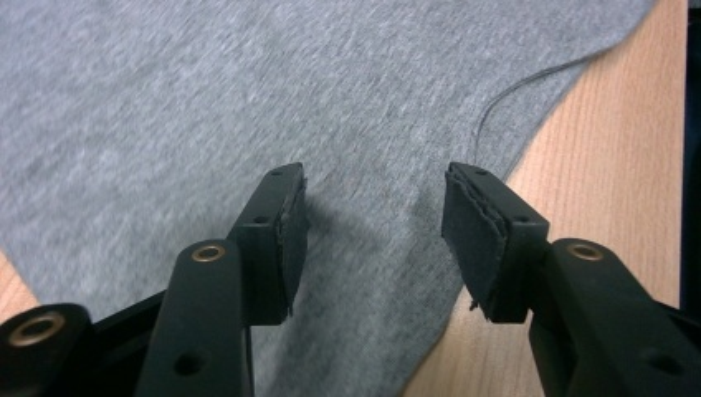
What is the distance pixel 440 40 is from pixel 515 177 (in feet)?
0.19

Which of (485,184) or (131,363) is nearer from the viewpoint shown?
(131,363)

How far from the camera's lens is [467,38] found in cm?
13.9

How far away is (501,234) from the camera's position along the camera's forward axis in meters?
0.07

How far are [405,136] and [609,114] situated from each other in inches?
3.25

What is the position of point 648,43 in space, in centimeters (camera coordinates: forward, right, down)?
(14.4, 12.1, -6.3)

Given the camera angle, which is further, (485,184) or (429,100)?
(429,100)

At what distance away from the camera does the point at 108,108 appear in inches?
4.86

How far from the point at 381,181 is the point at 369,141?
0.046ft

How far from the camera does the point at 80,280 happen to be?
0.09 meters

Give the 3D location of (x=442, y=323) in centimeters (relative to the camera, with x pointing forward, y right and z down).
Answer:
(10.7, 2.7, 3.7)

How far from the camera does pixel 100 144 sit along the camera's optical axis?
117 millimetres

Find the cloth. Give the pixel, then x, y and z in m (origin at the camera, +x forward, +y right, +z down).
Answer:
(248, 100), at (0.123, -0.035, -0.034)

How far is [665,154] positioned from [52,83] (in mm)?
221

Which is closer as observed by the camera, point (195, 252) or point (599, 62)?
point (195, 252)

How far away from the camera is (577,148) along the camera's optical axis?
130 millimetres

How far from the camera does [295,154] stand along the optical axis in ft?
0.35

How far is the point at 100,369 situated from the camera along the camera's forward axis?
0.06m
